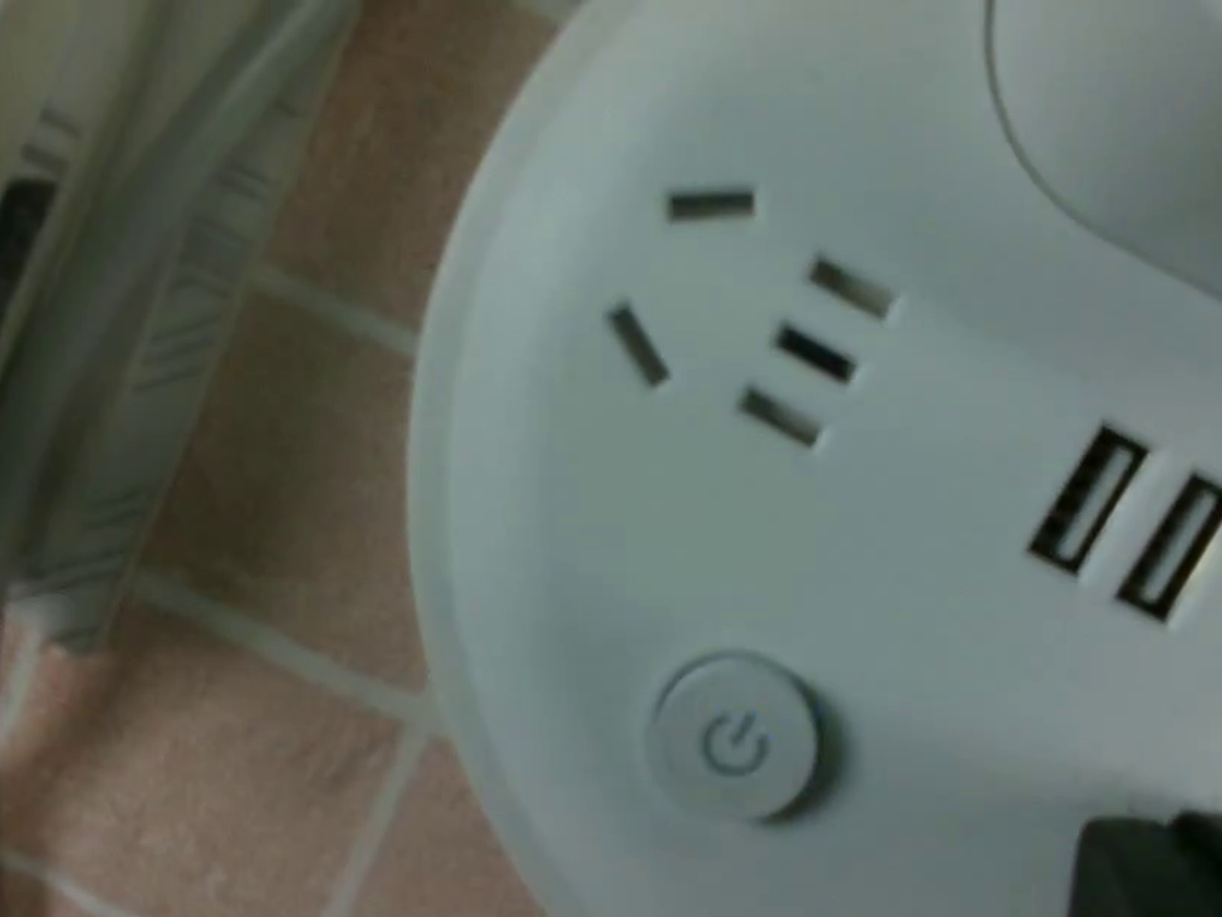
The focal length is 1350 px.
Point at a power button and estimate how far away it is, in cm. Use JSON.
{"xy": [732, 728], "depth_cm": 12.7}
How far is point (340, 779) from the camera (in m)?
0.164
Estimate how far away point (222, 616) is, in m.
0.162
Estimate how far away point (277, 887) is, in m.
0.167
